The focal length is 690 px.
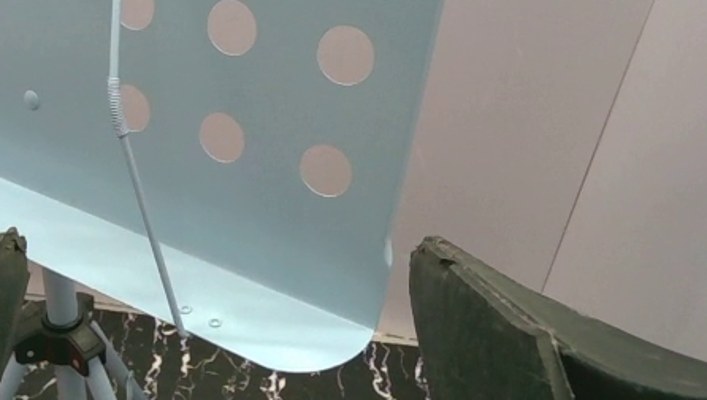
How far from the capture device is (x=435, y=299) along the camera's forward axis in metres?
0.135

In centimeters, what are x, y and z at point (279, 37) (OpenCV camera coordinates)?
(-2.5, -5.5, 22.9)

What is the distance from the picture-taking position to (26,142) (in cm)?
29.3

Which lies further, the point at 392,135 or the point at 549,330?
the point at 392,135

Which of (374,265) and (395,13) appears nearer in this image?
(395,13)

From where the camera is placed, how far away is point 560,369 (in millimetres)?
86

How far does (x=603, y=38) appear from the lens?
685 millimetres

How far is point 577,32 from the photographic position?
2.237 feet

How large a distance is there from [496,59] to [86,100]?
505mm

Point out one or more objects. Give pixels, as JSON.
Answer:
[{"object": "music stand", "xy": [99, 18]}]

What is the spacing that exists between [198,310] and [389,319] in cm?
64.4

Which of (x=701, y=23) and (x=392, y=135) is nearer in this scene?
(x=392, y=135)

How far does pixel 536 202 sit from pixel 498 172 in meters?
0.059

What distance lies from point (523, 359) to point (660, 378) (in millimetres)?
21

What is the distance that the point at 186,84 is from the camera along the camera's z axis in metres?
0.250

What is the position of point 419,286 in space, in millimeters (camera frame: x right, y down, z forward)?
(13, 18, 145)

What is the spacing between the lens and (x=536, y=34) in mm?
683

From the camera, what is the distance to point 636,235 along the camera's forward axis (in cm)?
65.7
